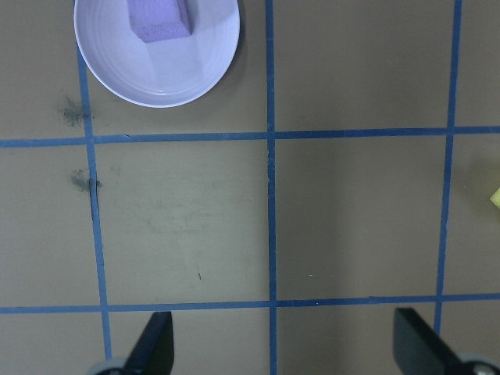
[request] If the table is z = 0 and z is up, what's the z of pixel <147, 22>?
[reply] 6.5 cm
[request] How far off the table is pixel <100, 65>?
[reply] 1.8 cm
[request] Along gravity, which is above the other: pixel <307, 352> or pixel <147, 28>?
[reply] Pixel <147, 28>
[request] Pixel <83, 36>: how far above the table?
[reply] 2.2 cm
